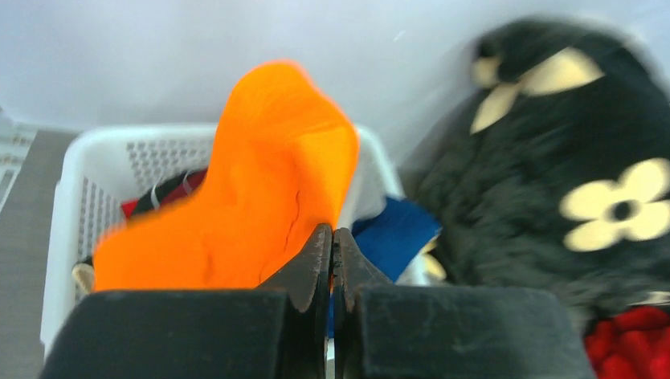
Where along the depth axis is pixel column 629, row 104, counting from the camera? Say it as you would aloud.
Thirteen inches
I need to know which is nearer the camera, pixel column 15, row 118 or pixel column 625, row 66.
Pixel column 625, row 66
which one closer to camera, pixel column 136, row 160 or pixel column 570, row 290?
Pixel column 136, row 160
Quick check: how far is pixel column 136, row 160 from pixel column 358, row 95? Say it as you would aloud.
Eleven inches
